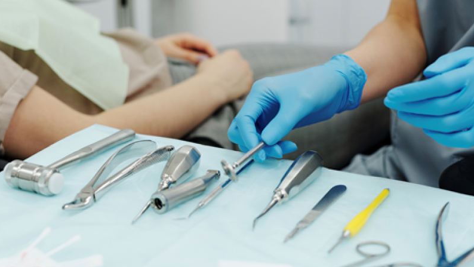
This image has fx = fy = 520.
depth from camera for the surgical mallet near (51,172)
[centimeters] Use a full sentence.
The camera sees the surgical mallet near (51,172) at a depth of 56.7 cm.
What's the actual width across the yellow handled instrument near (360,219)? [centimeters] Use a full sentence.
The true width of the yellow handled instrument near (360,219) is 1.2 cm.
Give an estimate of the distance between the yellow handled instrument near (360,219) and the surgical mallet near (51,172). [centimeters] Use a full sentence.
The estimated distance from the surgical mallet near (51,172) to the yellow handled instrument near (360,219) is 32.9 cm.
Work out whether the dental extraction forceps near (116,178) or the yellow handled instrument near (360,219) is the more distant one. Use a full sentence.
In terms of distance to the camera, between the dental extraction forceps near (116,178) and the yellow handled instrument near (360,219) the larger belongs to the dental extraction forceps.
